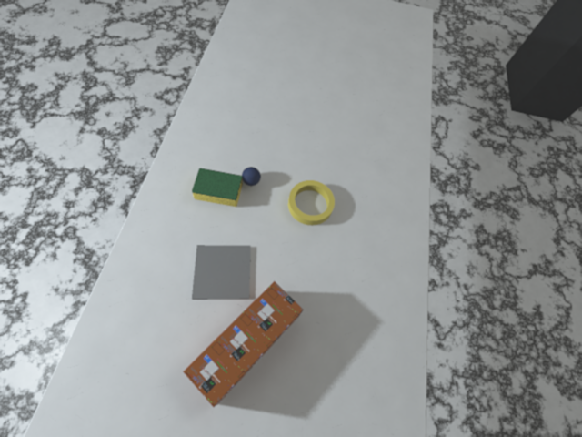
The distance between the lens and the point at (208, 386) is 52 centimetres.
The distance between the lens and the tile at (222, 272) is 67 centimetres.
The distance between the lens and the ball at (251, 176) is 74 centimetres.
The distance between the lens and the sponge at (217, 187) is 72 centimetres.
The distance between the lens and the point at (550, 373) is 156 centimetres.
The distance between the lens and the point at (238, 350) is 55 centimetres.
